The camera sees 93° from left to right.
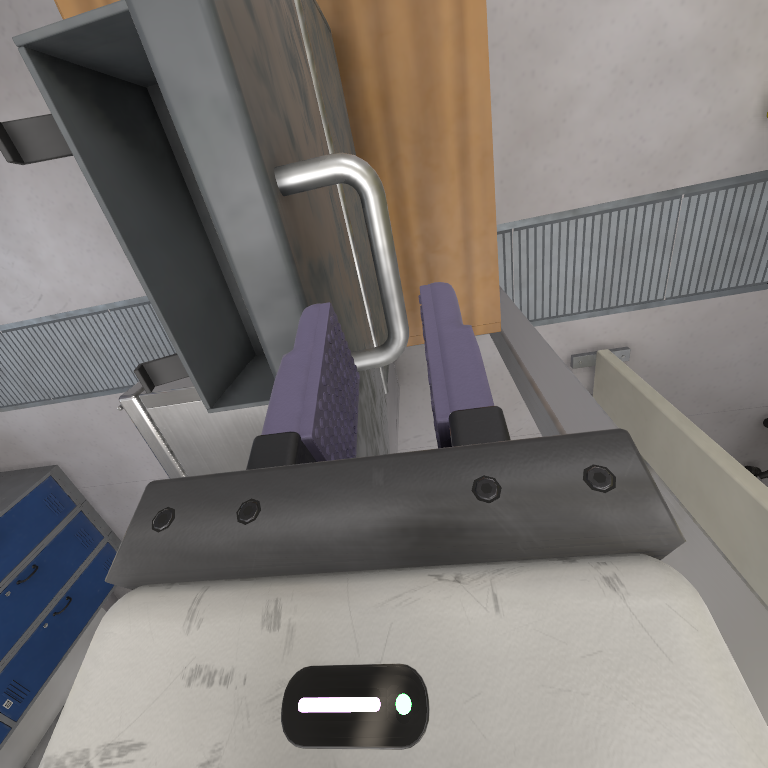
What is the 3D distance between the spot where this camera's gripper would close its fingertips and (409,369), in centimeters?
161.0

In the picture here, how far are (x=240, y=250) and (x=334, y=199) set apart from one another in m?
0.216

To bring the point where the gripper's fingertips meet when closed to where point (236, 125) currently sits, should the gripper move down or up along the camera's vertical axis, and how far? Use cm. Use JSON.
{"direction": "up", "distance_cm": 6.5}

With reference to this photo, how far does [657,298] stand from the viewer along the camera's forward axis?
1505 millimetres

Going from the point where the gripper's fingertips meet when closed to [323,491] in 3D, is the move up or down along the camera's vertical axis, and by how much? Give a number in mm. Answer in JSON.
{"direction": "down", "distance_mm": 37}

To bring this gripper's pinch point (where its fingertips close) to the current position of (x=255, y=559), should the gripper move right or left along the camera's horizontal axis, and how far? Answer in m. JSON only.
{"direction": "left", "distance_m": 0.022}

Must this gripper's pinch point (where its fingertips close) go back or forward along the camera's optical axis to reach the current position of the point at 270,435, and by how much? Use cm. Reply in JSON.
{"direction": "back", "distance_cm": 4.5}

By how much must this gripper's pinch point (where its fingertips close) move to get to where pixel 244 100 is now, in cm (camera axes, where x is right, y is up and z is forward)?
(-4.5, 7.3, -1.5)

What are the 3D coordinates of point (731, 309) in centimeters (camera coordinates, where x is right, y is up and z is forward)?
(144.5, 31.0, 151.2)

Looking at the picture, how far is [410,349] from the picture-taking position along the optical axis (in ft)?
5.522

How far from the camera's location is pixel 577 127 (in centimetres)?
123.9

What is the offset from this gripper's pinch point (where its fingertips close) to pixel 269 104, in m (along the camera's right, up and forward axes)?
(-0.047, 0.096, 0.016)

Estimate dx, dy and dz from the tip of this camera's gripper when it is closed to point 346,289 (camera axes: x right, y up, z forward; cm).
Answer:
(-3.0, 5.6, 15.2)

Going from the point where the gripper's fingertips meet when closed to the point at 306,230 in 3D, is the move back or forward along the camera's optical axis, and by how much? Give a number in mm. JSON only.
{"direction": "forward", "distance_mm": 42}

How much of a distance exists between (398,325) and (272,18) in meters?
0.177

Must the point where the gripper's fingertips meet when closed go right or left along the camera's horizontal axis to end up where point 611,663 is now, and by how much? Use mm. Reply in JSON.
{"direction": "right", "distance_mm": 27}

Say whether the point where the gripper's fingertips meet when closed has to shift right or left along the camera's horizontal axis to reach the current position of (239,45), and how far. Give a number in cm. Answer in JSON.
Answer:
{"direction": "left", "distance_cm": 4.9}

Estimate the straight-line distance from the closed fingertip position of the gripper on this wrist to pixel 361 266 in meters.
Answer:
0.341

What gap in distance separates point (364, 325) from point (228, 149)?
258 mm

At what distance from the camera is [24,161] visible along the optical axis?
415mm
